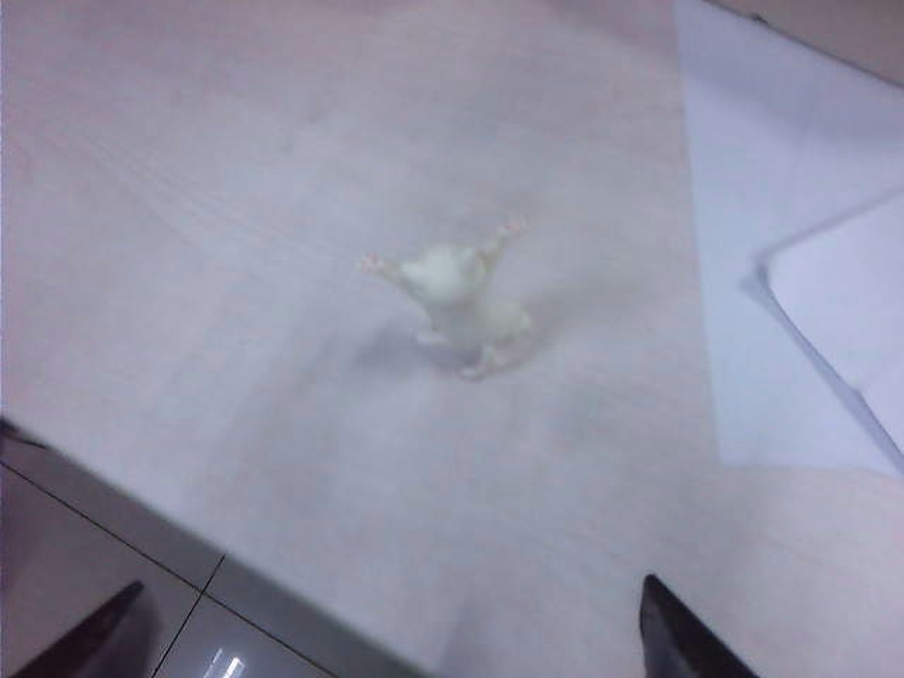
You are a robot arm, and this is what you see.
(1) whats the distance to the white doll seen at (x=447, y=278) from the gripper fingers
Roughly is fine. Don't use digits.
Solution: Eight centimetres.
